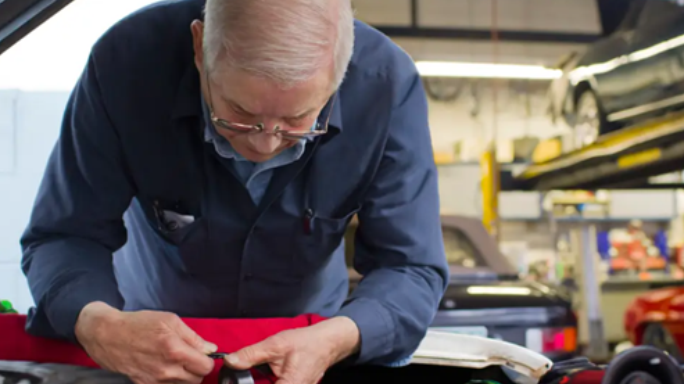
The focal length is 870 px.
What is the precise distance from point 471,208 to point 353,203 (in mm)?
10056

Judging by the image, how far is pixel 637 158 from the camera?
4994 millimetres

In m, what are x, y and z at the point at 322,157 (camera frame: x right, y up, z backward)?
(-0.03, 0.06, -1.49)

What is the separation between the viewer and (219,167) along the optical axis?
1.49 metres

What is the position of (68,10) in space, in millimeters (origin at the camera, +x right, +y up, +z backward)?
(-875, 582, -2805)

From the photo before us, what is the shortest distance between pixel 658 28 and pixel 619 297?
4464 millimetres

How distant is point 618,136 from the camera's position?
200 inches

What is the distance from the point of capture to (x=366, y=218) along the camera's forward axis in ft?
5.10

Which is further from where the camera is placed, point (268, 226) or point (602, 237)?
point (602, 237)

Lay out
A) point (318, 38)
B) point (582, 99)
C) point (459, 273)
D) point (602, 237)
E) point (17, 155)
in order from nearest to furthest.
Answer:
point (318, 38) → point (17, 155) → point (459, 273) → point (582, 99) → point (602, 237)

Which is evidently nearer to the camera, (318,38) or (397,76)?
(318,38)

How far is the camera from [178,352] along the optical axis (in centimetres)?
112

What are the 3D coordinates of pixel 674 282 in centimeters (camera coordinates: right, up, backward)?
(321, -87, -839)

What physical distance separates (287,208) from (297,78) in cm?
40

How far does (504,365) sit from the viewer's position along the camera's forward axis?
1.40m

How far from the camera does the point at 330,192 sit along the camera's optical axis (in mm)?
1516

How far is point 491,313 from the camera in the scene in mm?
3589

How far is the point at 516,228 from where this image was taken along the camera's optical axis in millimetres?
11427

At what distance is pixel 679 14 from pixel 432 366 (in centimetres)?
392

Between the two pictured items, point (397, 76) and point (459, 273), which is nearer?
point (397, 76)

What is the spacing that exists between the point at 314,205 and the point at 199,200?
0.65 feet

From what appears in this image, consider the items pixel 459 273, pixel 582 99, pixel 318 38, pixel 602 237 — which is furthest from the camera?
pixel 602 237

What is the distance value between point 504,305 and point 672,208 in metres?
8.79
